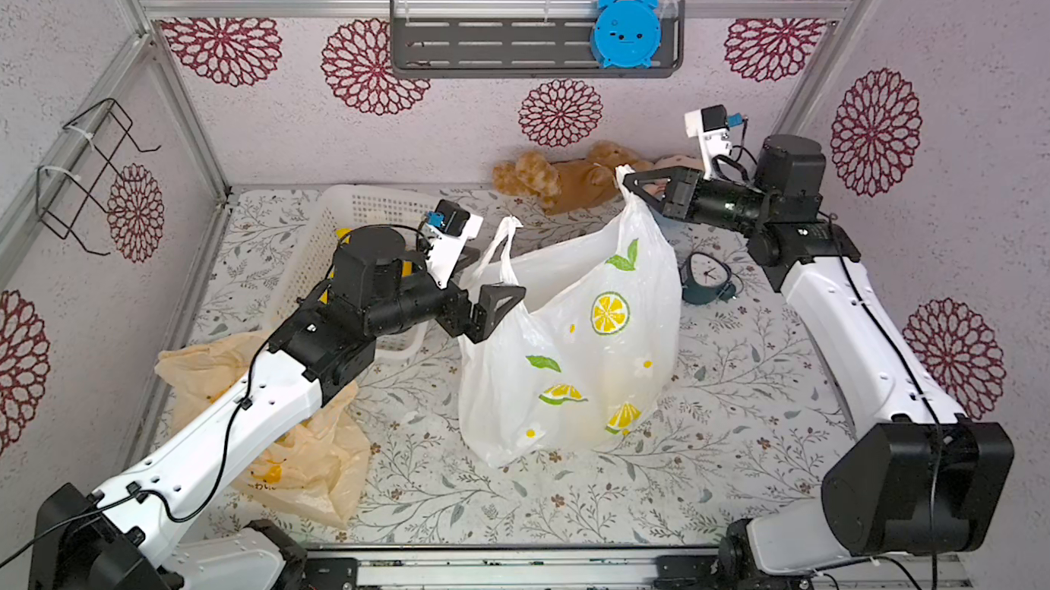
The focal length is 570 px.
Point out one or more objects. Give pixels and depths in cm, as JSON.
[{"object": "dark green alarm clock", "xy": [711, 279], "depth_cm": 103.8}]
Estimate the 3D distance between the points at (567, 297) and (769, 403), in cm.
45.6
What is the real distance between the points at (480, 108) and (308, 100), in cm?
34.2
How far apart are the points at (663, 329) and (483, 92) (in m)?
0.566
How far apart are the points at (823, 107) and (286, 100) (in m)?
1.033
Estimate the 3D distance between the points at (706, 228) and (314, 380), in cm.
93.1
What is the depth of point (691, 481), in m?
0.848
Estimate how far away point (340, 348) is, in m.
0.533
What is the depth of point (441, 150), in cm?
121.9
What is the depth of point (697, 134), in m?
0.696
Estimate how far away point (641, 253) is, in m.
0.784
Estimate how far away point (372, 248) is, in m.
0.550
